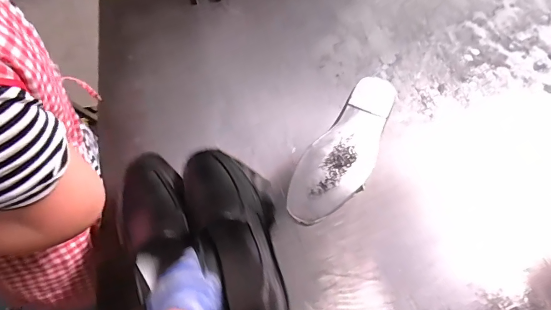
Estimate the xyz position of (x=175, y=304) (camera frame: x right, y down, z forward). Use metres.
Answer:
(-0.110, 0.164, 0.389)

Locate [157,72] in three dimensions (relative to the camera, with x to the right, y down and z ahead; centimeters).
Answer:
(-30.5, -21.5, 92.2)

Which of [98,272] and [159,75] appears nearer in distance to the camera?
[98,272]

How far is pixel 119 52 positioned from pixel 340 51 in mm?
575

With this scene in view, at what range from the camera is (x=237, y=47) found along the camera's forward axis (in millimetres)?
952

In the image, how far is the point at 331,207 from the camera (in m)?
0.469

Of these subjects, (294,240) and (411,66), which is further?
(411,66)

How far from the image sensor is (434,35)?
90.9 centimetres

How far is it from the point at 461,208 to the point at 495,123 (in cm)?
20.0

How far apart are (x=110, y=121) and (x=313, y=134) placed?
0.444 meters

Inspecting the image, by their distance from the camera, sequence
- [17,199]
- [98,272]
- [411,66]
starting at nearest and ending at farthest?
[17,199] → [98,272] → [411,66]

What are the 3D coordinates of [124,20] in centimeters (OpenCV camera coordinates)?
(-40.8, -36.3, 95.8)

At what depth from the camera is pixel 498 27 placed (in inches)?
36.21

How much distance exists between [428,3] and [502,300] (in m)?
0.754

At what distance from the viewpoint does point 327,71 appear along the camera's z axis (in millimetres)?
870

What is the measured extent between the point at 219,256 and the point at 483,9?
96.9cm

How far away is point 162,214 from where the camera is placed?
51.5 centimetres

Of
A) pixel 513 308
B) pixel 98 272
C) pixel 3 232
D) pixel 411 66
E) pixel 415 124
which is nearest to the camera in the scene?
pixel 3 232

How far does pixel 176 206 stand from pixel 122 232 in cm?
8.8

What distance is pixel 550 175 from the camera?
703 millimetres

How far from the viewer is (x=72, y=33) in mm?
2082

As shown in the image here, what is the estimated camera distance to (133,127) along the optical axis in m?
0.772
